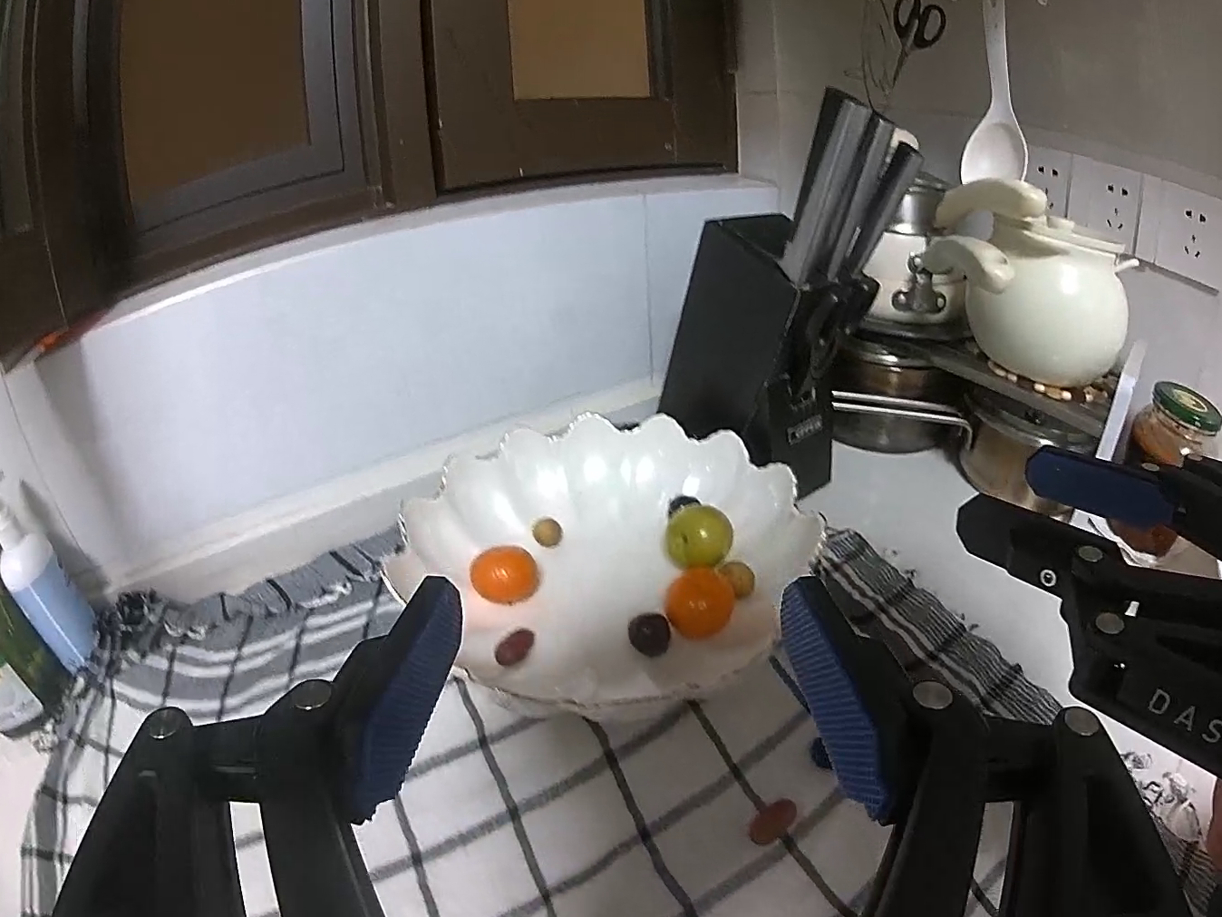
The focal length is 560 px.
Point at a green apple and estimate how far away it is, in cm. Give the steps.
Pixel: (700, 533)
Edge pixels: (665, 537), (732, 535)
Size in pixels = √((732 - 665)² + (537 - 535)²) = 67 px
Real size ≈ 4.7 cm
Depth = focal length × real size / size in pixels = 560 × 4.7 / 67 = 39.3 cm
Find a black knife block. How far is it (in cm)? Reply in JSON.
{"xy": [745, 328], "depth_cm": 40.5}
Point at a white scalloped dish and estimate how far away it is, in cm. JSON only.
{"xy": [605, 480], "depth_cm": 46.6}
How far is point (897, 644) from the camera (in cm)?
32.2
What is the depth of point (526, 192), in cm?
47.8
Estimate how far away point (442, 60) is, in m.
0.387
